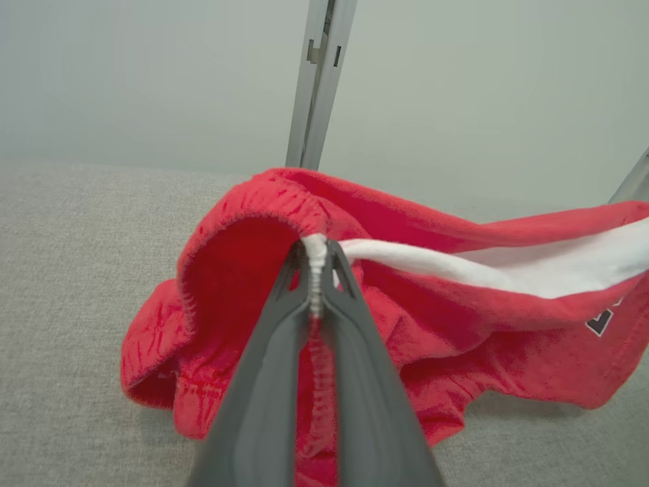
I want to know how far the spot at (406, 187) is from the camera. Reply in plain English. The distance between the lens and the spot at (406, 187) is 32.0 inches.
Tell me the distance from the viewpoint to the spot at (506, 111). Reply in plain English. The spot at (506, 111) appears at a camera distance of 29.6 inches.
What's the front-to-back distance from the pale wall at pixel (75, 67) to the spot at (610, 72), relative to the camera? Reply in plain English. The camera's distance to the spot at (610, 72) is greater than its distance to the pale wall at pixel (75, 67) by 9.9 inches.
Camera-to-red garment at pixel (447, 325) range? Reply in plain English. In camera coordinates, the red garment at pixel (447, 325) has a depth of 5.8 inches.
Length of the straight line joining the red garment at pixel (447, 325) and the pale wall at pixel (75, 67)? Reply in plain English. The real-world distance between the red garment at pixel (447, 325) and the pale wall at pixel (75, 67) is approximately 26.5 inches.
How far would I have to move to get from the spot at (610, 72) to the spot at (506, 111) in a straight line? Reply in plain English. The estimated distance from the spot at (506, 111) to the spot at (610, 72) is 10.5 inches.
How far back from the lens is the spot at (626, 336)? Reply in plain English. The scene depth at the spot at (626, 336) is 8.3 inches.
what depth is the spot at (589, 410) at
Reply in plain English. Along the camera's viewing axis, the spot at (589, 410) is 8.8 inches out.
